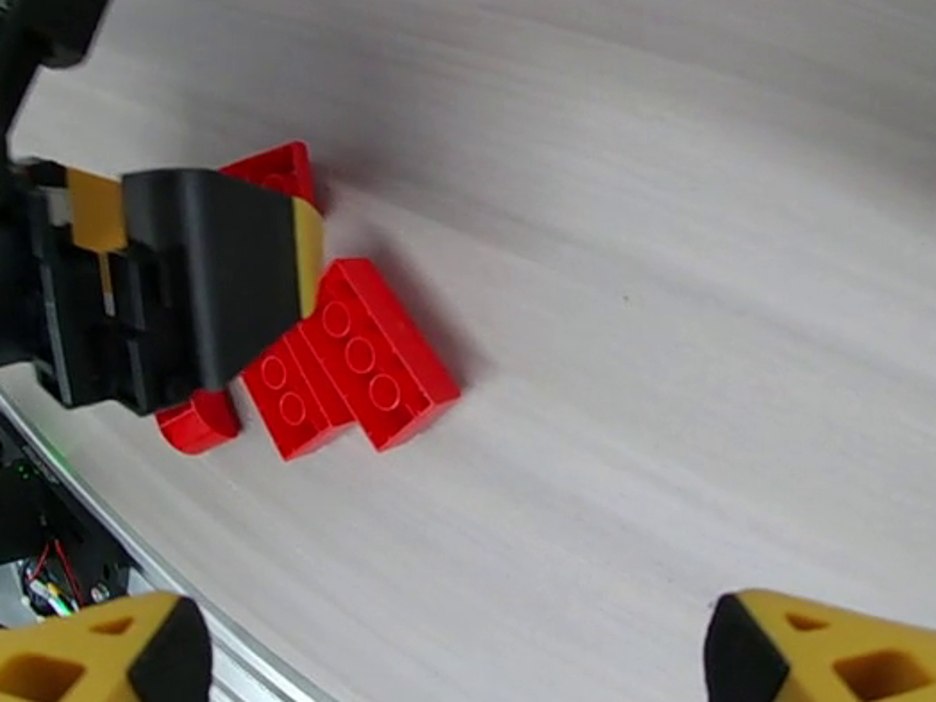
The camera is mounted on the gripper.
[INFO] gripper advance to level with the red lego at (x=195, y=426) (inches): 7.3
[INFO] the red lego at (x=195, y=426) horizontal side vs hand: left
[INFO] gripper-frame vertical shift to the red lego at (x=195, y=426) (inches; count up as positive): -4.7
